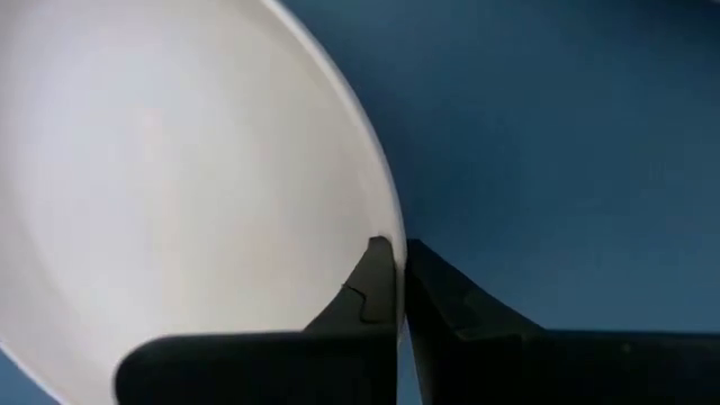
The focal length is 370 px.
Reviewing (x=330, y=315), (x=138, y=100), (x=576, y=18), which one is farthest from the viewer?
(x=138, y=100)

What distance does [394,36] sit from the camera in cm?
10.6

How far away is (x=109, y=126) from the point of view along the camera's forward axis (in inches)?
5.09

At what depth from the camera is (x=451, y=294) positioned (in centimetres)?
7.2

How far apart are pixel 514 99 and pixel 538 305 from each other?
0.070 metres

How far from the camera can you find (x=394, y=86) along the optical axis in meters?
0.111

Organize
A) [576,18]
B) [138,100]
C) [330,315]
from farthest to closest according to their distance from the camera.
[138,100], [576,18], [330,315]

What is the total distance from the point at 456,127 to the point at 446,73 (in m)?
0.016

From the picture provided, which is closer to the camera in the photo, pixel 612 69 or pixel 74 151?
pixel 612 69

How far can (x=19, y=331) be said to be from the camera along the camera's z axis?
5.88 inches

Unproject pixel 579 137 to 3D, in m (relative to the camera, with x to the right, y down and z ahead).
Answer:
(0.064, -0.019, 0.106)

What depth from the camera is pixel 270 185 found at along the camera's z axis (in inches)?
4.82

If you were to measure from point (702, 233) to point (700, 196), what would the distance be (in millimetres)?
12

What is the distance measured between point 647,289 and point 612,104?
6.2 centimetres

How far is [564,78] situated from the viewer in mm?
101

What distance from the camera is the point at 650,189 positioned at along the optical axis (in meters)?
0.107

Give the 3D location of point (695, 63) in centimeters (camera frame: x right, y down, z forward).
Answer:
(8.8, -3.7, 9.5)

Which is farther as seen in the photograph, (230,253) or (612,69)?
(230,253)

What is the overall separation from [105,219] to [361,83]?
0.113 metres

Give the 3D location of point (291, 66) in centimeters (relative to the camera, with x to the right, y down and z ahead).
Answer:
(-2.0, -4.0, 10.7)

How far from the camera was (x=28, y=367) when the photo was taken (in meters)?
0.149

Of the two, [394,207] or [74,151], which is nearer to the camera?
[394,207]

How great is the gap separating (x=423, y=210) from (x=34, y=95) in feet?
0.468
